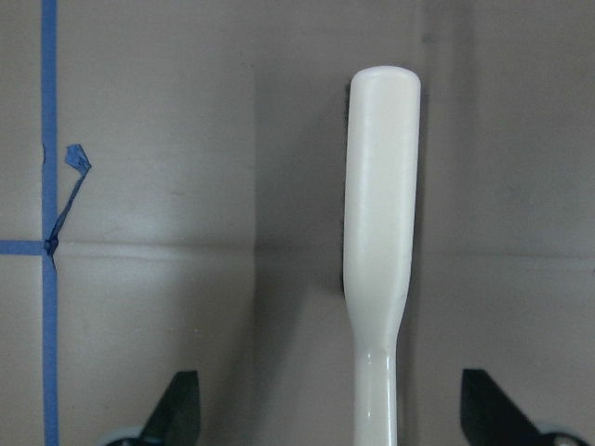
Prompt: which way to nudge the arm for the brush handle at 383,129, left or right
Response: From the hand's current position, the brush handle at 383,129 is to the right.

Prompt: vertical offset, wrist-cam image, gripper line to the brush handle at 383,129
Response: The up/down move of the end effector in its own frame that lines it up with the brush handle at 383,129 is 100 millimetres up.

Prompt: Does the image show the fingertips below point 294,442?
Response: No.

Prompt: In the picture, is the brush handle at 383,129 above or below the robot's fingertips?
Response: In the picture, the brush handle at 383,129 is above the robot's fingertips.

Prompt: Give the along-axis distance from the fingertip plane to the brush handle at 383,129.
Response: Along the gripper's pointing direction, the brush handle at 383,129 lies ahead of the fingertips by 84 millimetres.

